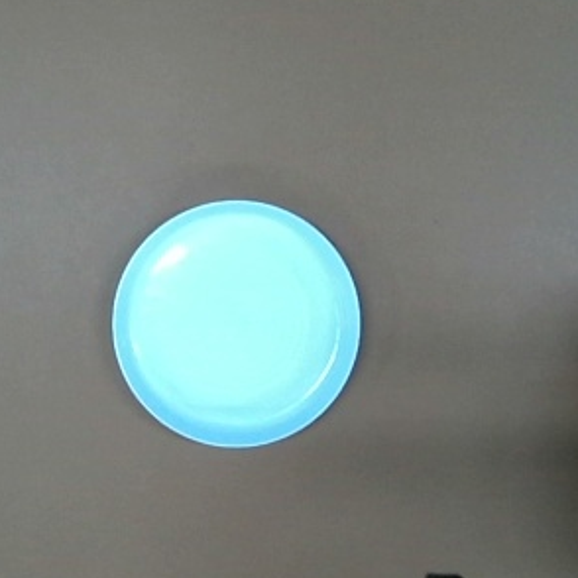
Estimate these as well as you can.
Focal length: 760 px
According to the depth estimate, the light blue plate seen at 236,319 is 0.584 m from the camera.
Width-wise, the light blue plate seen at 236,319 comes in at 0.185 m.
